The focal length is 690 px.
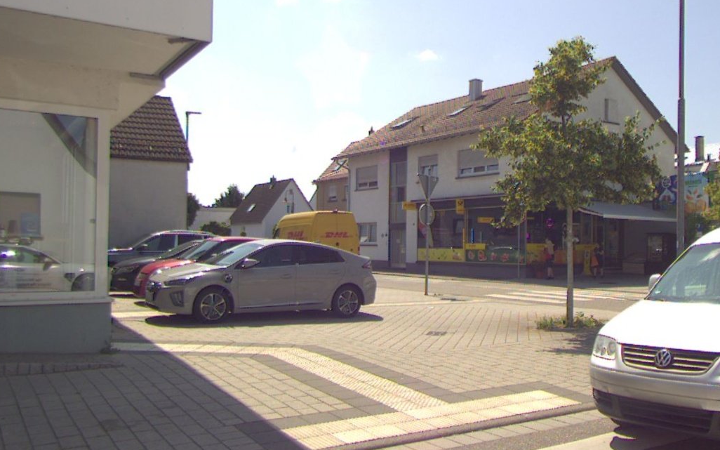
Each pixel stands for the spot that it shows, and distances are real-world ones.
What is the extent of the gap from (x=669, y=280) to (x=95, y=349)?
685 cm

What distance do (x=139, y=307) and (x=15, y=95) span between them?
587cm

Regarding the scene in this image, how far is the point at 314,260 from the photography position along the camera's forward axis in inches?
526

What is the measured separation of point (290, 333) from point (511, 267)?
22053 millimetres

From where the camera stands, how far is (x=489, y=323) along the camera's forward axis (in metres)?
12.1

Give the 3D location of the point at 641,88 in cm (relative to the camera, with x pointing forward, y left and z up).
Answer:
(3450, -1439, 670)

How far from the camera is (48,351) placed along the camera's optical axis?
862cm

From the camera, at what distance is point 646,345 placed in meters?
5.14

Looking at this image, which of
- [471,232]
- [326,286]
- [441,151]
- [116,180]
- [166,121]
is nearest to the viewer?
[326,286]

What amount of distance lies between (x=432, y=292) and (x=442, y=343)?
33.2ft

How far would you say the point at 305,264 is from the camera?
1323 cm

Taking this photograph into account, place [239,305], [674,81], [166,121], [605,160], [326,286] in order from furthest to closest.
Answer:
[166,121] → [326,286] → [239,305] → [605,160] → [674,81]

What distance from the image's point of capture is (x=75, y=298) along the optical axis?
352 inches

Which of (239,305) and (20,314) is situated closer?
(20,314)

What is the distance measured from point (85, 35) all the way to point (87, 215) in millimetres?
2386

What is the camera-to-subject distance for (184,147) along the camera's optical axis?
22.9 meters

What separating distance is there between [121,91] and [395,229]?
1201 inches

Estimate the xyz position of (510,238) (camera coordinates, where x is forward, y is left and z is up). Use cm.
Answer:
(3685, -814, -68)

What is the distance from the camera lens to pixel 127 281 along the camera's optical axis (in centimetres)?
1682

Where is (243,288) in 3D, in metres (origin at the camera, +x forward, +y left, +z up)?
(12.58, 2.07, -1.11)

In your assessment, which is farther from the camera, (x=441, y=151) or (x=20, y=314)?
(x=441, y=151)

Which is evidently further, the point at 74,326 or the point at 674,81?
the point at 674,81

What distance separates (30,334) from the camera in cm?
870
